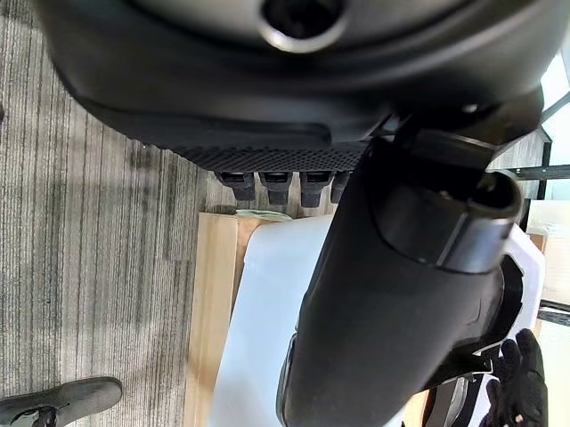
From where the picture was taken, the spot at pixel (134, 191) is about 51.0 cm away.
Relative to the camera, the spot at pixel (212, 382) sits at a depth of 47.9 cm.
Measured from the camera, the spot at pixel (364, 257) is 6.7 cm away.
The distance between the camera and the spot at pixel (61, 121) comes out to 44.8 cm.
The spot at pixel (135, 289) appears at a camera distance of 52.8 cm.
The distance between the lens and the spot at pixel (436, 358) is 7.6 cm.
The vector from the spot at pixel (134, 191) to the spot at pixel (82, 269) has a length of 16.1 cm.
